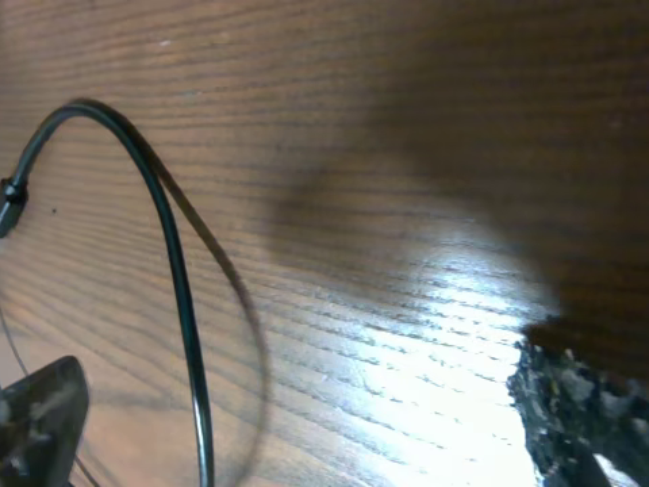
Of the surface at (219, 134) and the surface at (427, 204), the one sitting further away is the surface at (219, 134).
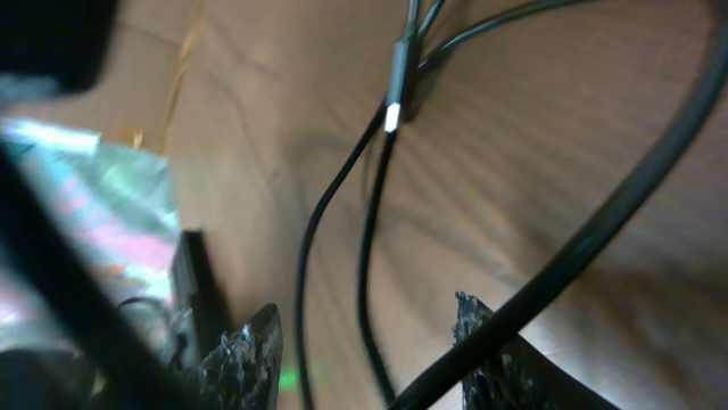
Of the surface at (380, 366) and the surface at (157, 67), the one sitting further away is the surface at (157, 67).
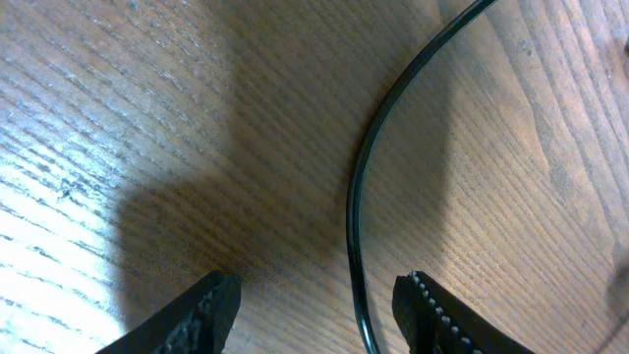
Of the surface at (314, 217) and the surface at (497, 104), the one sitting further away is the surface at (497, 104).
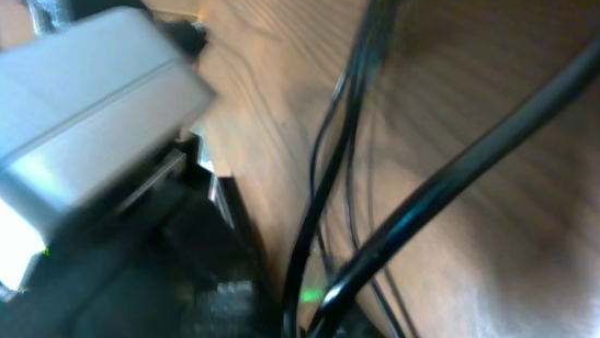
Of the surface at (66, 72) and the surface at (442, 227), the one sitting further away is the surface at (442, 227).
